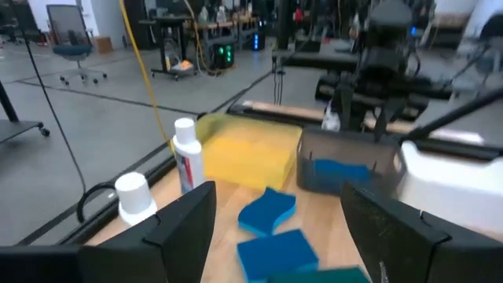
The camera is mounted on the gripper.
Operator: Tell which is farther away: the labelled bottle at [185, 142] or the blue sponge at [271, 208]. Answer in a sentence.
Robot: The blue sponge, it's more distant.
Operator: Is the blue sponge at [271, 208]'s width under 10 cm? Answer yes or no.
Robot: Yes
Operator: How far is the labelled bottle at [185, 142] from the blue sponge at [271, 208]? Answer in a sentence.
Robot: My estimate is 19.1 cm.
